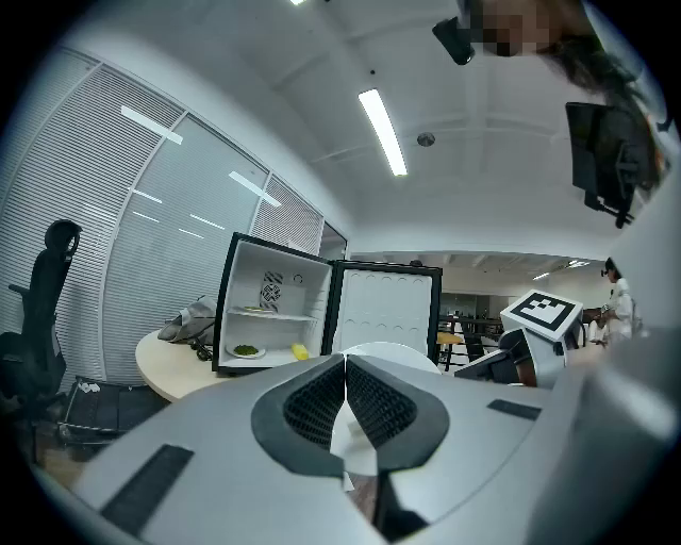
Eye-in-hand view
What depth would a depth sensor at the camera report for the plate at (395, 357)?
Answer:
It's 0.18 m away.
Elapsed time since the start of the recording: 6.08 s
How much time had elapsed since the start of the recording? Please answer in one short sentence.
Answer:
The elapsed time was 6.08 s.
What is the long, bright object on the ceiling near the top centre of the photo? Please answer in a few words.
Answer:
A rectangular ceiling light
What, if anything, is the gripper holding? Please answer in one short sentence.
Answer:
The gripper does not appear to be holding anything.
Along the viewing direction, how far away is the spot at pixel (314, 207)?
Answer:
That's 2.36 m.
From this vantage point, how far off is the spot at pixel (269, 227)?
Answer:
It's 1.72 m away.
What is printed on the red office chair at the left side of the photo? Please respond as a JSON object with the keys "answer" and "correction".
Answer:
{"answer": null, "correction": "The office chair at the left side is black, not red, and no print is visible on it."}
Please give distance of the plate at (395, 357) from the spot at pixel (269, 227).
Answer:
The distance is about 1.89 m.
